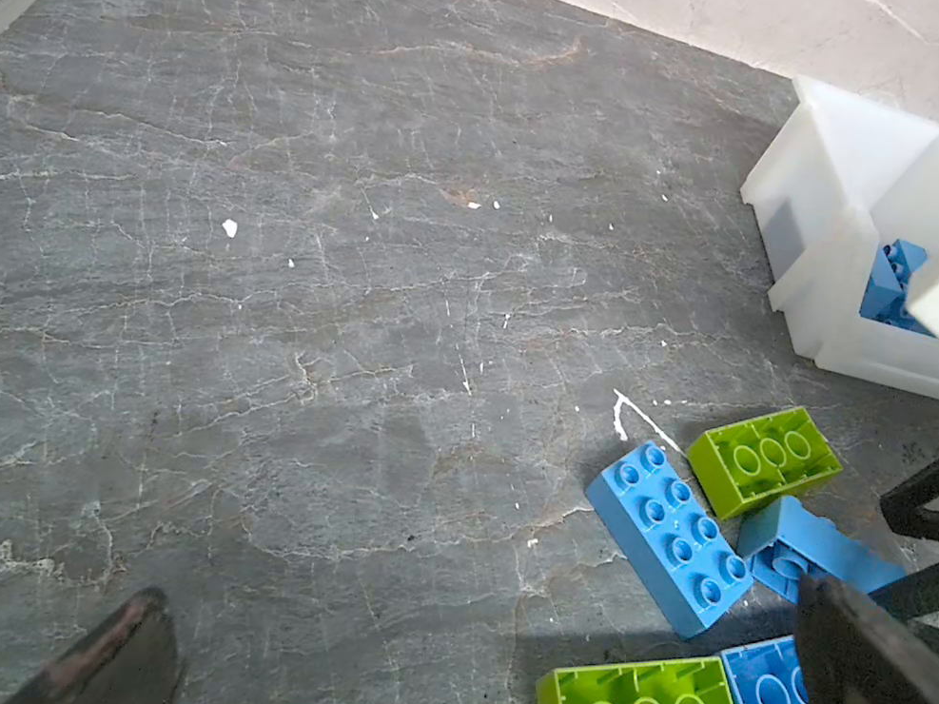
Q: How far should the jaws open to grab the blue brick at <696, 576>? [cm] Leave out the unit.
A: 3.6
